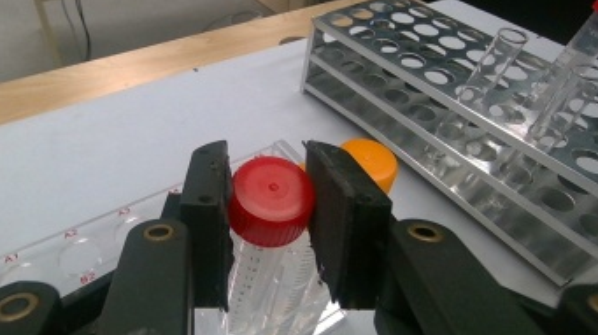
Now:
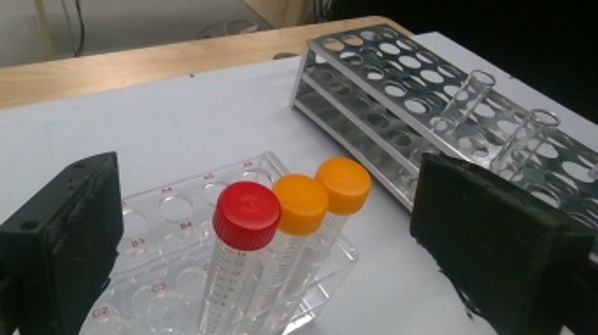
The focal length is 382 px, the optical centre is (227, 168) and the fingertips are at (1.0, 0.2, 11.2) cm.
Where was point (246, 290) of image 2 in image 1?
[268, 293]
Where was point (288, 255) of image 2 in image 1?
[311, 252]
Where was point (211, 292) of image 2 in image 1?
[229, 300]
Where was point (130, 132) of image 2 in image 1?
[135, 135]
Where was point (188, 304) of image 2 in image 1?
[204, 315]
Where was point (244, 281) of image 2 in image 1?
[265, 284]
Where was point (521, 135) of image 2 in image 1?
[560, 97]
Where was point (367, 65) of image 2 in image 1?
[379, 39]
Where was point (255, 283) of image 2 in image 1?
[276, 285]
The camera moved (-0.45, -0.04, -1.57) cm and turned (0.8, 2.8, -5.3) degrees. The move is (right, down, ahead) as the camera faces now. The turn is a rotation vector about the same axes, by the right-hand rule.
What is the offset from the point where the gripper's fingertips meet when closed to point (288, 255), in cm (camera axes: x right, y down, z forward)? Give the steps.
Match in image 1: (311, 252)
Lens distortion: small
Corrected for the turn = (311, 252) rotated by (-0.8, -2.8, 5.3) degrees = (284, 263)
Disparity in y = 263 - 255 = 8 px, too small to triangulate
Estimated depth ~ 14.6 cm
Right of the camera = (x - centre x) * depth / focal length = (288 - 227) * 14.6 / 382 = 2.3 cm
Down from the camera = (y - centre y) * depth / focal length = (255 - 168) * 14.6 / 382 = 3.3 cm
Offset = (right, down, depth) - fingertips = (2.3, 3.3, 14.6) - (1.0, 0.2, 11.2) = (1.3, 3.1, 3.4) cm
Between the fingers? no
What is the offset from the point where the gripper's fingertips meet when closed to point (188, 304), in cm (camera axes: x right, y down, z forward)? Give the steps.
Match in image 1: (204, 315)
Lens distortion: small
Corrected for the turn = (204, 315) rotated by (-0.8, -2.8, 5.3) degrees = (171, 318)
Disparity in x = 171 - 188 = -17 px
Pixels from centre = 171 - 227 = -56 px
Depth = (focal length * move right - pixels from centre * move ahead) / disparity = (382 * (-0.45) - (-56) * (-1.57)) / (-17) = (-171.9 - 87.92) / (-17) = -259.82 / (-17) = 15.3 cm
Right of the camera = (x - centre x) * depth / focal length = (188 - 227) * 15.3 / 382 = -1.6 cm
Down from the camera = (y - centre y) * depth / focal length = (304 - 168) * 15.3 / 382 = 5.4 cm
Offset = (right, down, depth) - fingertips = (-1.6, 5.4, 15.3) - (1.0, 0.2, 11.2) = (-2.6, 5.2, 4.1) cm
Between the fingers? no
